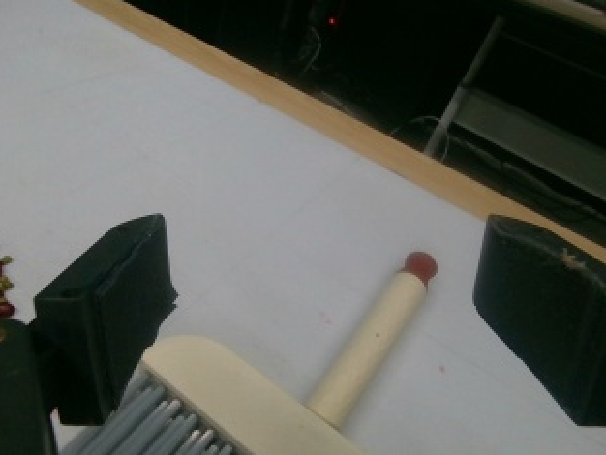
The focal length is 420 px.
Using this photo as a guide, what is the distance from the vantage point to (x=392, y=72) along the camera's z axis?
1.733m

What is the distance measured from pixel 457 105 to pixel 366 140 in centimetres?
123.1

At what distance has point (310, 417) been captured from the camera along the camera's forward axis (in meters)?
0.181

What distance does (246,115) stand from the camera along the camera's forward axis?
1.318 ft

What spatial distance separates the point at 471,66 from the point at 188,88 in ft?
4.373

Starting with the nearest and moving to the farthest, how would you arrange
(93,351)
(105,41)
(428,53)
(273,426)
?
(93,351)
(273,426)
(105,41)
(428,53)

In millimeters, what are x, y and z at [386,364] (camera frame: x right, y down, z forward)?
(47, 78, 239)

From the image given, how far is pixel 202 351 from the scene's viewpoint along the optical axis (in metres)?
0.192

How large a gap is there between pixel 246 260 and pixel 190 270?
1.42 inches

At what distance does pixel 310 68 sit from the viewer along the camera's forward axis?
1881mm

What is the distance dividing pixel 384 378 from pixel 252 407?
86 millimetres

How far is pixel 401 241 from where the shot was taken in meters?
0.322

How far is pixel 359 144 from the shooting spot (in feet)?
1.476

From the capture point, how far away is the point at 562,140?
1.454 metres

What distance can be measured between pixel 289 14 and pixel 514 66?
2.750 ft

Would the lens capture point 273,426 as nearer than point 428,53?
Yes

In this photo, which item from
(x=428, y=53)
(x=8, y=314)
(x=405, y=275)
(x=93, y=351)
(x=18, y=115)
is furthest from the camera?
(x=428, y=53)

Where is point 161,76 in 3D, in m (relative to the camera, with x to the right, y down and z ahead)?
(-0.142, -0.151, 0.416)

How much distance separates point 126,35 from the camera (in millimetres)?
464

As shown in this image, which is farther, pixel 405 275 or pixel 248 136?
pixel 248 136

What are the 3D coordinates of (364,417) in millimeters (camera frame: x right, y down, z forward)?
(31, 96, 214)

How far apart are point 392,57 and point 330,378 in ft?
5.631

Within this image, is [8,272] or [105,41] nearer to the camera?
[8,272]
